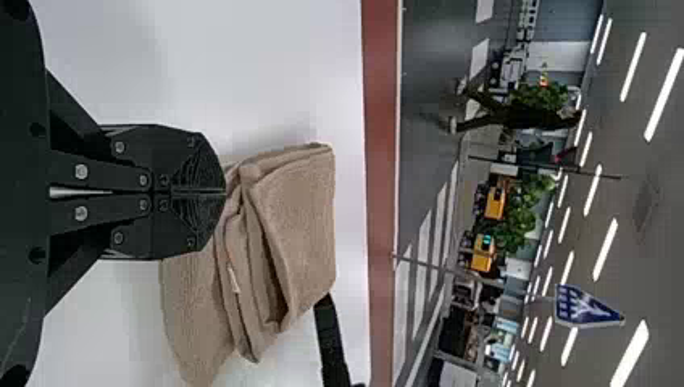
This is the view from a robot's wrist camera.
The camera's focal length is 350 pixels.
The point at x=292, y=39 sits 0.37 m from the camera.
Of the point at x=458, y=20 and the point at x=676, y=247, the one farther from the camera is the point at x=458, y=20.
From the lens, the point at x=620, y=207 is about 5.87 m away.
